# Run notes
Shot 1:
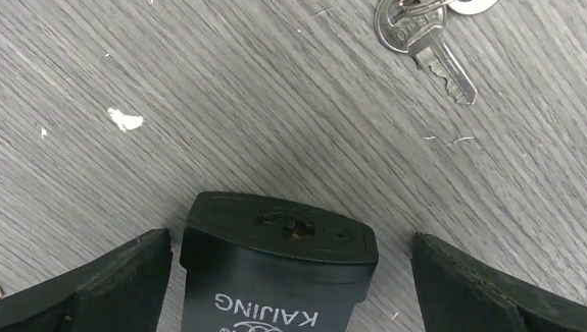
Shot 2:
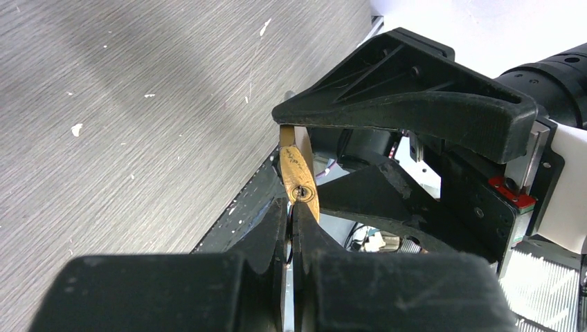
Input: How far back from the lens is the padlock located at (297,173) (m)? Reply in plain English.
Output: Its depth is about 0.168 metres.
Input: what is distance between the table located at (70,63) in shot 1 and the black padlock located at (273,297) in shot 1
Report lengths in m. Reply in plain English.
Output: About 0.091 metres apart.
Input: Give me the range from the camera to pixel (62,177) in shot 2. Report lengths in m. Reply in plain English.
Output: 0.230 metres from the camera.
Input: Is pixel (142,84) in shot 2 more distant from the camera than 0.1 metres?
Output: Yes
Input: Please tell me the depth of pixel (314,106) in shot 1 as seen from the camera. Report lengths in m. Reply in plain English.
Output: 0.134 metres or so.
